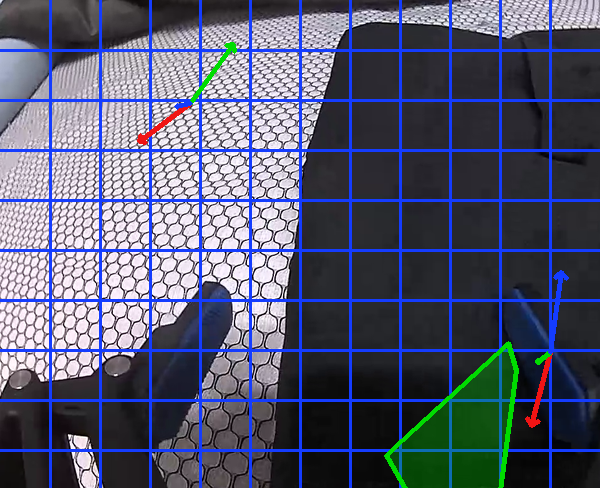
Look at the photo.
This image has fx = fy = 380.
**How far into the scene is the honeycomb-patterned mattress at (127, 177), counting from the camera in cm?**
roughly 27.5 centimeters

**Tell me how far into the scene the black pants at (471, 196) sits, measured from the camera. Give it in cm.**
roughly 15.2 centimeters

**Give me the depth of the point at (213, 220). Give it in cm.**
roughly 22.4 centimeters

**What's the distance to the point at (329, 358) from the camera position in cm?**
roughly 12.3 centimeters

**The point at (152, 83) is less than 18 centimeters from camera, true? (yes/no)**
no

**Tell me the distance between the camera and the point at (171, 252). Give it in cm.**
roughly 21.4 centimeters

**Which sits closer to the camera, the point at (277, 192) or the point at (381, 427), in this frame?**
the point at (381, 427)

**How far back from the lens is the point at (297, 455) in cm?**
roughly 11.0 centimeters

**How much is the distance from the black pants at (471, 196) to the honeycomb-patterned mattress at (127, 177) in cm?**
roughly 24.3 centimeters

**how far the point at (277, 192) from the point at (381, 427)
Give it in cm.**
roughly 15.2 centimeters

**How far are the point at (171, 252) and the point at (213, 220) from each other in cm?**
roughly 3.1 centimeters

